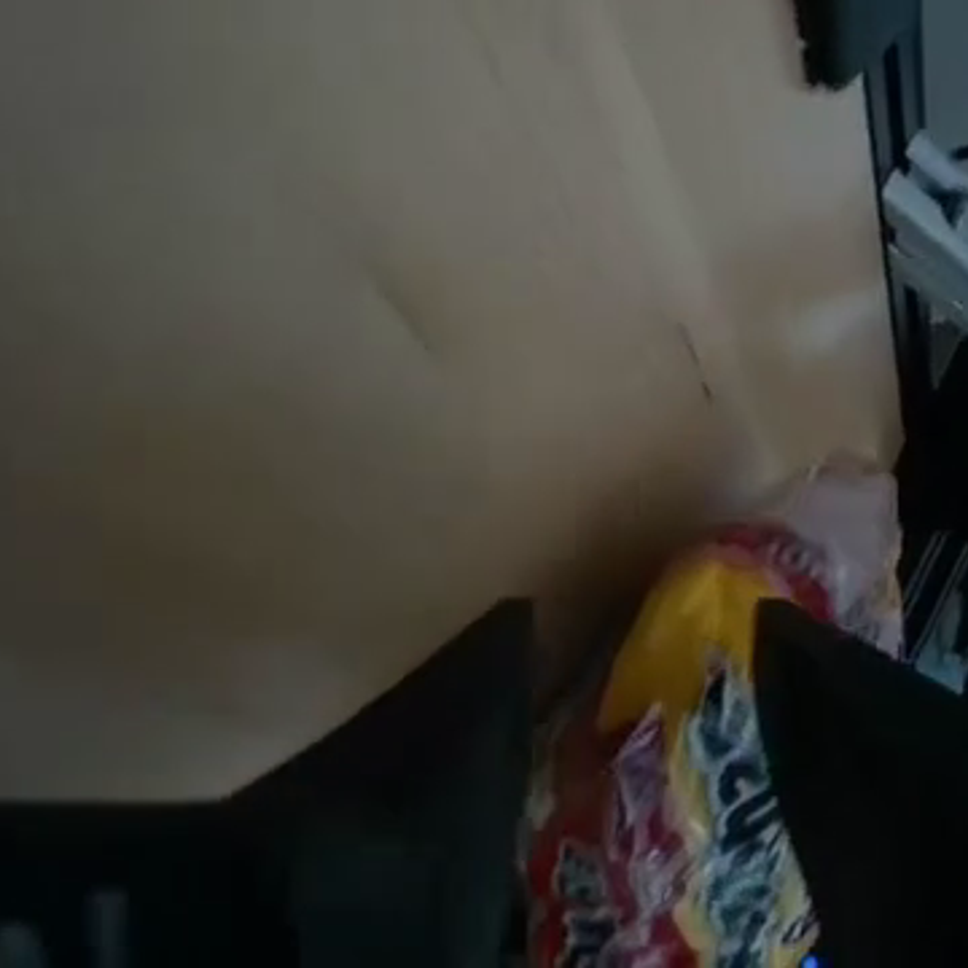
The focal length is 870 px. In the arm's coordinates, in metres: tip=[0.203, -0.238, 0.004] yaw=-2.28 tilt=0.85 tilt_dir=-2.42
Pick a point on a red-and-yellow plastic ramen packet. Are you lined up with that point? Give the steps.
Red-and-yellow plastic ramen packet: pixel (697, 754)
Going straight down, the gripper lands at: (502, 566)
Error right in the image ~ 0.004 m
Error up in the image ~ -0.018 m
Image right, in the arm's axes = (cos(yaw), sin(yaw)) = (cos(-2.28), sin(-2.28)) = (-0.651, -0.759)
Image up, in the arm's axes = (-sin(yaw), cos(yaw)) = (0.759, -0.651)
Move = error right * image right + error up * image up = 0.004 * (-0.651, -0.759) + (-0.018) * (0.759, -0.651) = (-0.016, 0.009) m
New position = tip + move = (0.203, -0.238) + (-0.016, 0.009) = (0.187, -0.229) m
Distance to move = sqrt((-0.016)**2 + 0.009**2) = 0.018 m
Lined up (within 0.02 m)? 0.018 < 0.02, so yes
